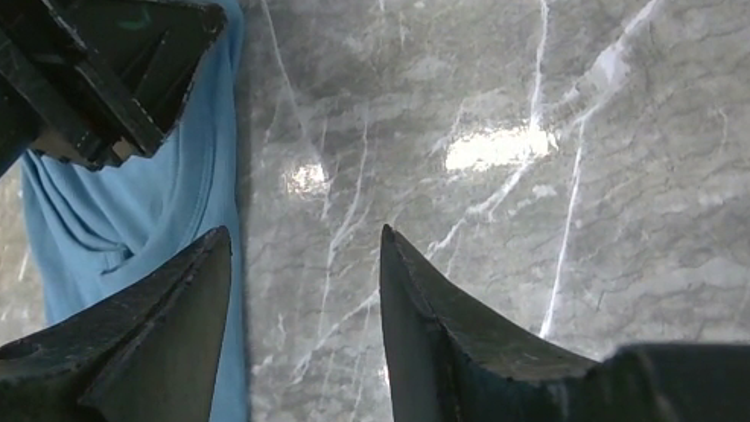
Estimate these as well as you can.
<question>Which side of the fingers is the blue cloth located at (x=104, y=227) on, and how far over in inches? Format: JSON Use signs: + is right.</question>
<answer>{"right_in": -5.4}</answer>
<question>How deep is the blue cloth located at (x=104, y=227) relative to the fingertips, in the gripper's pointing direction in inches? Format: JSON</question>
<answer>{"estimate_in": 5.4}</answer>
